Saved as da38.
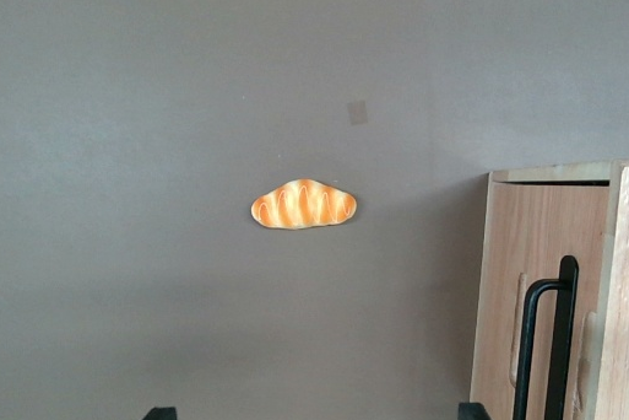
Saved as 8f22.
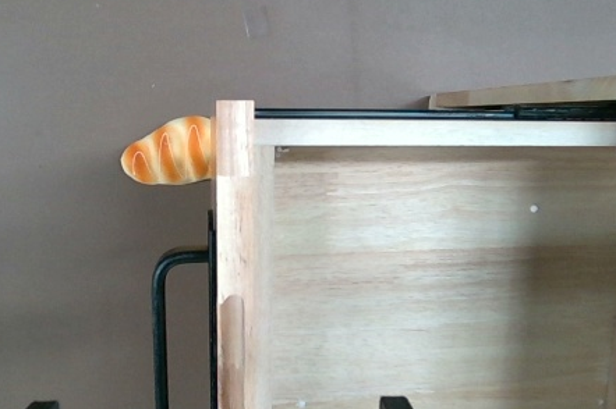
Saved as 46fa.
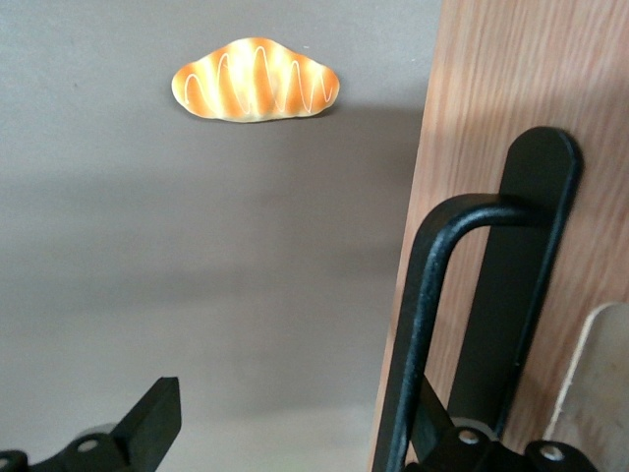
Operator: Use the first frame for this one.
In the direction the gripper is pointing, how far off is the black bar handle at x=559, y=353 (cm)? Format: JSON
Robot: {"answer_cm": 22.0}
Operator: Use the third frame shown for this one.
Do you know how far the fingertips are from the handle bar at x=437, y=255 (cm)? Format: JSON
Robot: {"answer_cm": 8.6}
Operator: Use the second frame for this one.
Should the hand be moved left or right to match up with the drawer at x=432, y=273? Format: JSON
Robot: {"answer": "right"}
